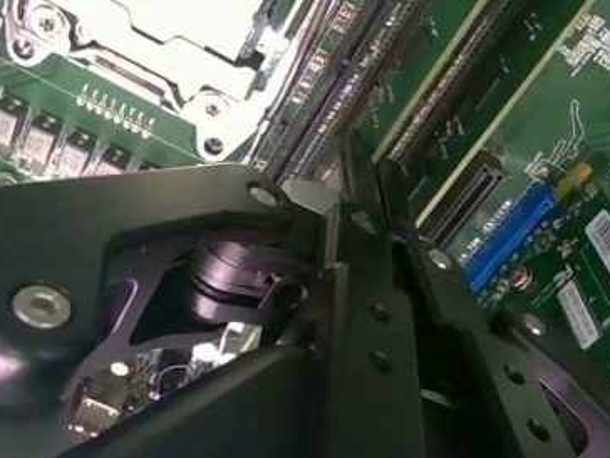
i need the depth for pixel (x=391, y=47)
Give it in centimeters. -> About 16.7 cm.
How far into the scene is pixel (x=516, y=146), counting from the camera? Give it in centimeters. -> It's roughly 18.1 cm from the lens.
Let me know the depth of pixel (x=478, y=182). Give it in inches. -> 7.0 in.
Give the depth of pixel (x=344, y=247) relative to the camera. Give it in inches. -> 4.5 in or so.
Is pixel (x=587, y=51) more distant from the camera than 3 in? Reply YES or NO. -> YES
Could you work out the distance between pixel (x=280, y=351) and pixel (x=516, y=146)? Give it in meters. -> My estimate is 0.116 m.
